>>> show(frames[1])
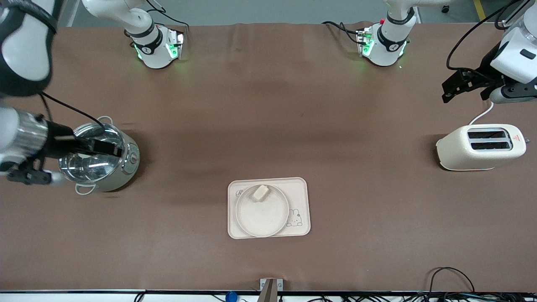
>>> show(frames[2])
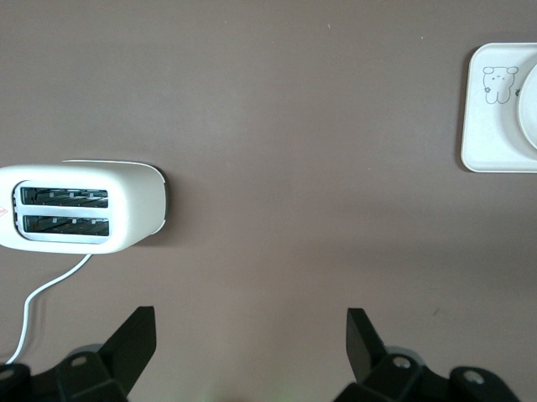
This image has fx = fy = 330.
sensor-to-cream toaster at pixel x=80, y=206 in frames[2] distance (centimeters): 48
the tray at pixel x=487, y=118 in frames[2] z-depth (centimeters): 58
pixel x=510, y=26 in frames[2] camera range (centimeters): 56
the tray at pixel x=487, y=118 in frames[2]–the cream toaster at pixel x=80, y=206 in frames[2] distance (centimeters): 69
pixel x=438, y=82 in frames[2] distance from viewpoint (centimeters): 57
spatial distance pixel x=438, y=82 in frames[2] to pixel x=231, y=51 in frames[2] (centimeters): 37
